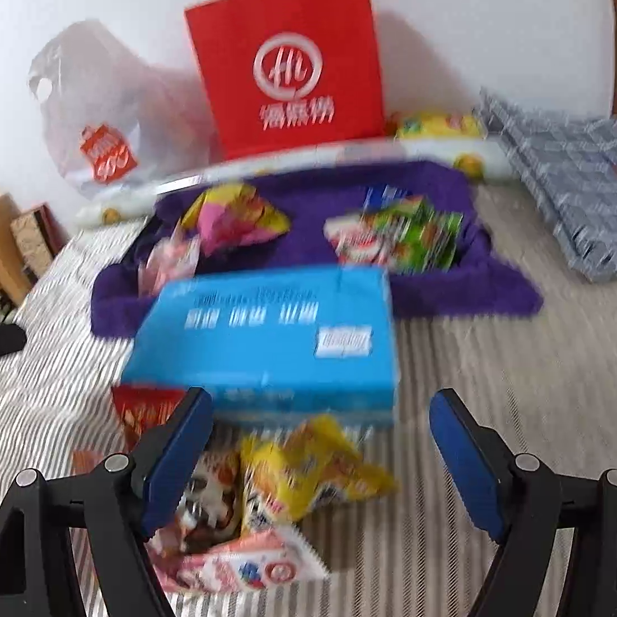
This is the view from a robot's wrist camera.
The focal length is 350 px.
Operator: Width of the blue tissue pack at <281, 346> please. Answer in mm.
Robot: 95 millimetres
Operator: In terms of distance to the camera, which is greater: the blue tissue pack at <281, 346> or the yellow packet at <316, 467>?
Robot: the blue tissue pack
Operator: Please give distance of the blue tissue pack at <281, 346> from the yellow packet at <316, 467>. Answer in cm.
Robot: I get 6.4 centimetres.
